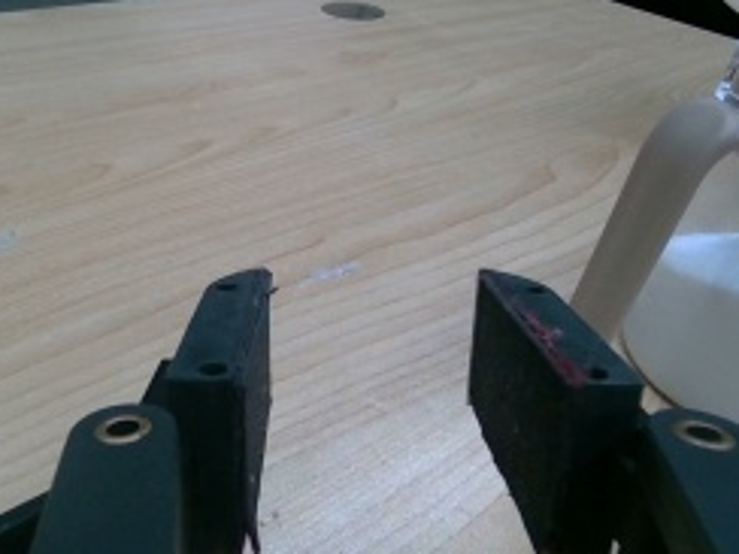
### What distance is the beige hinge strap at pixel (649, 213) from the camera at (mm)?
162 millimeters from the camera.

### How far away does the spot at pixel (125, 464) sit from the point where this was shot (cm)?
6.4 centimeters or so.

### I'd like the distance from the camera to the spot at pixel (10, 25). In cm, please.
Roughly 40.2 centimeters.

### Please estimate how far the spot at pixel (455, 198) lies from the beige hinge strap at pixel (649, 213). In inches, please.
Estimated: 5.3 inches.

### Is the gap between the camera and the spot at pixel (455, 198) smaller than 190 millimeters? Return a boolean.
False

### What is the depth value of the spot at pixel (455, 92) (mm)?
That's 393 millimeters.

